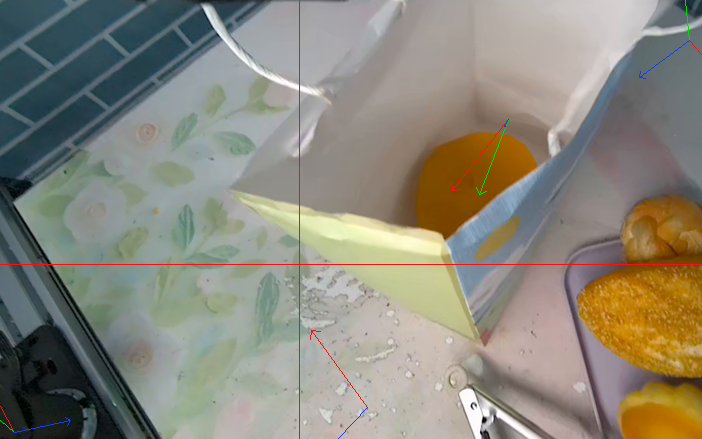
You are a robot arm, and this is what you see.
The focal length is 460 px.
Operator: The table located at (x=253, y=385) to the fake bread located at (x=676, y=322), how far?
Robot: Roughly 38.7 centimeters.
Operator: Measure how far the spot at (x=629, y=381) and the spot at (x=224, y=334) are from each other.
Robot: 39.6 centimeters or so.
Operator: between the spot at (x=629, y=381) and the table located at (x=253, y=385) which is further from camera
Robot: The table located at (x=253, y=385) is the more distant one.
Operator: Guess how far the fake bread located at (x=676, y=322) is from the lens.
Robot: It's 30.5 centimeters away.
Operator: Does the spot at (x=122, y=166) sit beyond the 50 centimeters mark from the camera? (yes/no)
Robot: Yes.
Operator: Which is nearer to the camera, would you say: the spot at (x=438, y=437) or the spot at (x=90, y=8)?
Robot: That would be the spot at (x=438, y=437).
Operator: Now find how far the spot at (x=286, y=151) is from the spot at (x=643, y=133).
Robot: Close to 40.0 centimeters.
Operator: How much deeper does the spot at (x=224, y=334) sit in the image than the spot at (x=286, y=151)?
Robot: 26.1 centimeters behind.
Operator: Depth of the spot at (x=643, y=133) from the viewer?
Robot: About 43.8 centimeters from the camera.
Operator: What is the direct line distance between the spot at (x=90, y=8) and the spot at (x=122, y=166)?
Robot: It's about 16.4 centimeters.
